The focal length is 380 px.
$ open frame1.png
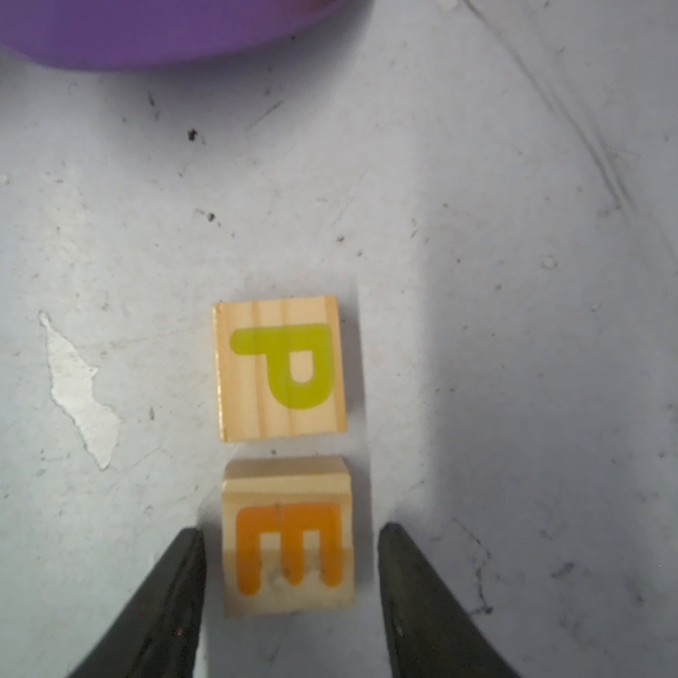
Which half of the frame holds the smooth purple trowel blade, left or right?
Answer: Left.
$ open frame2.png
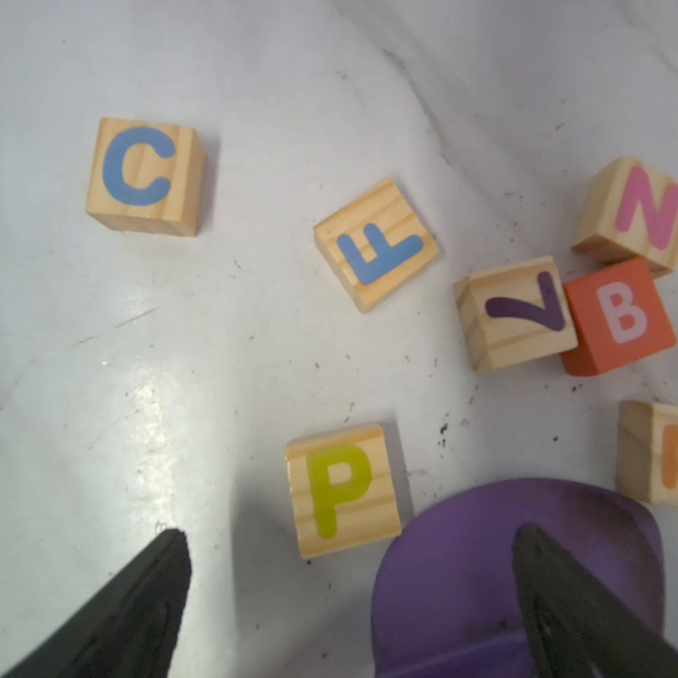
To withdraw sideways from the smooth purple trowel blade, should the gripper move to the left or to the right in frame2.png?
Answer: Left.
